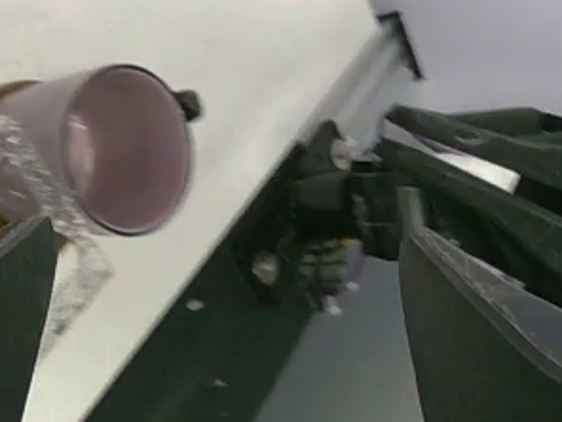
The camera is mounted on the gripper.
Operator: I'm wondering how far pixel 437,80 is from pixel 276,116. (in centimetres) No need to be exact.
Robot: Roughly 30 centimetres.
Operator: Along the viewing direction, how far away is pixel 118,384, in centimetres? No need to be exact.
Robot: Roughly 52 centimetres.
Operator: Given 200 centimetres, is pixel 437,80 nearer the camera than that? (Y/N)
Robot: Y.
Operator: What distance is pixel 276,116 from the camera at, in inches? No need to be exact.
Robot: Roughly 27 inches.
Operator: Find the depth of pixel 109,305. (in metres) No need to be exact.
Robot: Roughly 0.51 metres.
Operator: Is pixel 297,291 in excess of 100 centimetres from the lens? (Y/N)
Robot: N.
